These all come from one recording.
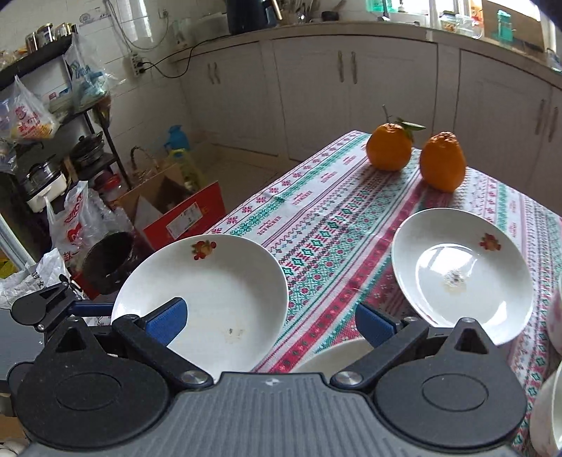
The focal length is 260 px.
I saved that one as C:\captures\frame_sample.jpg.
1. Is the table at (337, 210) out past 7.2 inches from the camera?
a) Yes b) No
a
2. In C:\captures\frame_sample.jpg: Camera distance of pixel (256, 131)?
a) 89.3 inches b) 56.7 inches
b
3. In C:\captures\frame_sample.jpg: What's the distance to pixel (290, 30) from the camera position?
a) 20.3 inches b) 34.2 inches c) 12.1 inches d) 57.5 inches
b
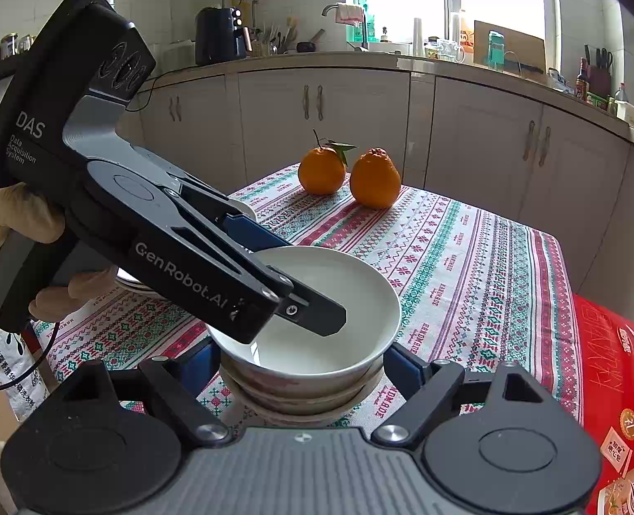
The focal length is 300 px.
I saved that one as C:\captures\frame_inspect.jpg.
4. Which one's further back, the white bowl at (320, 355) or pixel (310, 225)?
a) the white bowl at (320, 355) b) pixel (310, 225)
b
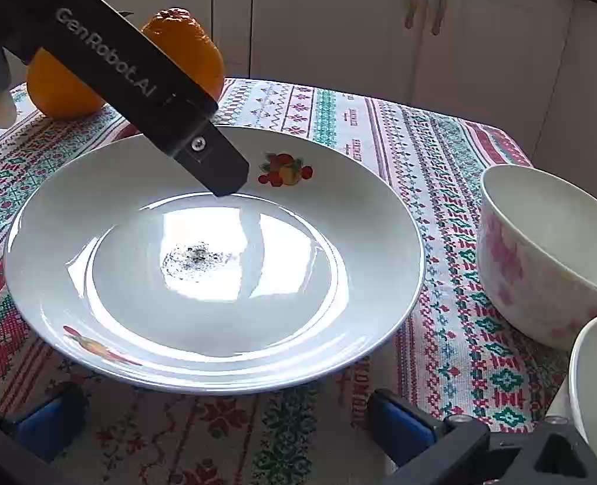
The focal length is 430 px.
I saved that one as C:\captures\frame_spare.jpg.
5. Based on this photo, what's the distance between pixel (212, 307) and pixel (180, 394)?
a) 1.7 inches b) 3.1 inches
a
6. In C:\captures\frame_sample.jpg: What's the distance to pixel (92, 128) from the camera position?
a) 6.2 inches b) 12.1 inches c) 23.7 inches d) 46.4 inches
d
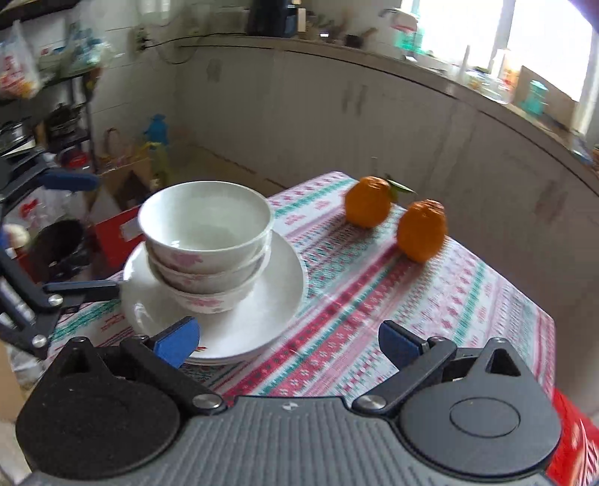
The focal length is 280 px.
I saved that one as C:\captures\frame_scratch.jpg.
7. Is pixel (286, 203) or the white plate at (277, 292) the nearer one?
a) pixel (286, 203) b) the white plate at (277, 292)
b
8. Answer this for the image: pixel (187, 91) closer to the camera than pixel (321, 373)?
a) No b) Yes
a
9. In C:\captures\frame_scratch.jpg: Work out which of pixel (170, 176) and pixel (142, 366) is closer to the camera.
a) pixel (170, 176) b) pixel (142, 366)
b
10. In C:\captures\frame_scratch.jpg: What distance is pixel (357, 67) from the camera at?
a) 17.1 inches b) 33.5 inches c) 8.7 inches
b
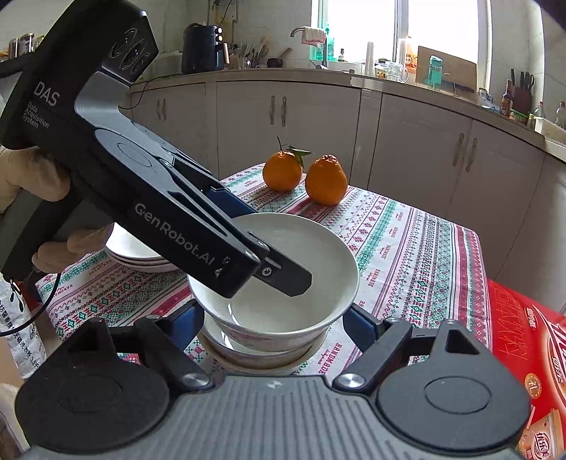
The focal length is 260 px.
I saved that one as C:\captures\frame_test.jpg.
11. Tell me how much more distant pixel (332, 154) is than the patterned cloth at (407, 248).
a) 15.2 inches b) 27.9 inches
b
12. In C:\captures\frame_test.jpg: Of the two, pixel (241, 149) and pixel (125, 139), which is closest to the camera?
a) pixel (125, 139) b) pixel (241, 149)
a
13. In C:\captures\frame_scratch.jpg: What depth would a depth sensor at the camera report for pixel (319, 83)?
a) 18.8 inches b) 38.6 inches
b
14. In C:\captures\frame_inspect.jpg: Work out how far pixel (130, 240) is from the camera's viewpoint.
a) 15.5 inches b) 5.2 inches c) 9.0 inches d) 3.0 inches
d
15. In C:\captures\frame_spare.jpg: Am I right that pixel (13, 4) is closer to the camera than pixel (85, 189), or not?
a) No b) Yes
b
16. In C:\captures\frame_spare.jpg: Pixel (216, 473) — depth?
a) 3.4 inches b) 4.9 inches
b
